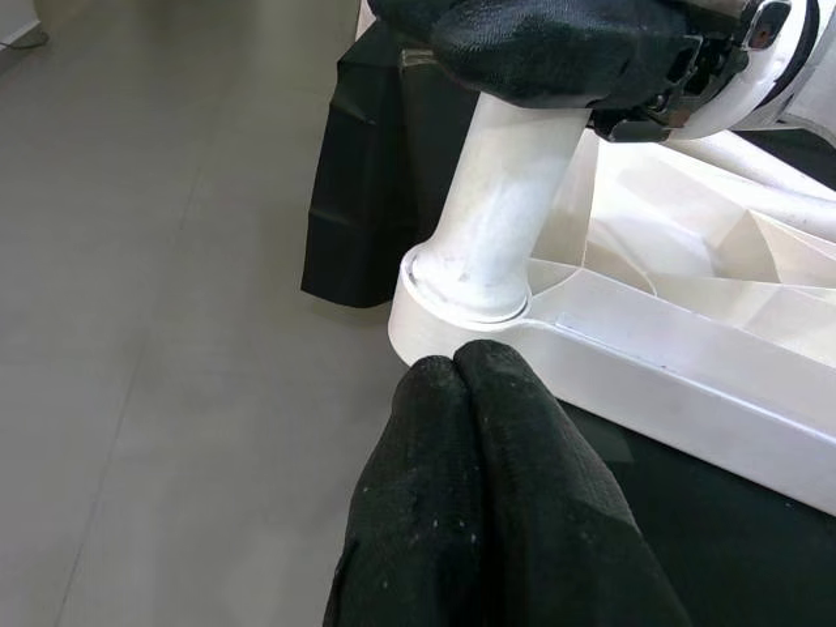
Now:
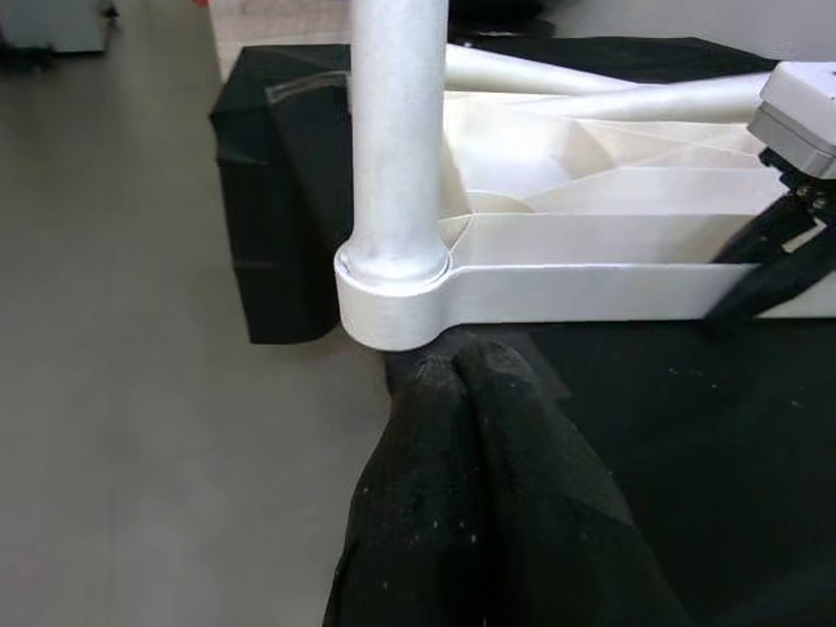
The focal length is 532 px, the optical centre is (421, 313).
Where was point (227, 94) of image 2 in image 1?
[358, 47]
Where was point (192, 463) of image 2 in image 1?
[214, 386]
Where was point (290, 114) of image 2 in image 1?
[419, 84]
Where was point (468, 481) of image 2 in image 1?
on the gripper
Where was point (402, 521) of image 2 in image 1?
on the gripper
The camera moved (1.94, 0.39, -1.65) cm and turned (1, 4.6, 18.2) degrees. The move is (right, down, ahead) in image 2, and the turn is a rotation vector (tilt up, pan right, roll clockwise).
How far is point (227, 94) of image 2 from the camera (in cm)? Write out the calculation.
Same point in image 1: (358, 47)
Lens distortion: small
Without the rotation = (358, 47) rotated by (-1, -4.6, -18.2) degrees = (236, 93)
Parallax in x = 236 − 227 = 9 px, too small to triangulate
Estimated depth ≈ 72.3 cm
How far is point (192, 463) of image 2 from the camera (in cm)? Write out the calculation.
Same point in image 1: (214, 386)
Lens distortion: small
Without the rotation = (214, 386) rotated by (-1, -4.6, -18.2) degrees = (199, 468)
Parallax in x = 199 − 192 = 7 px, too small to triangulate
Estimated depth ≈ 92.7 cm
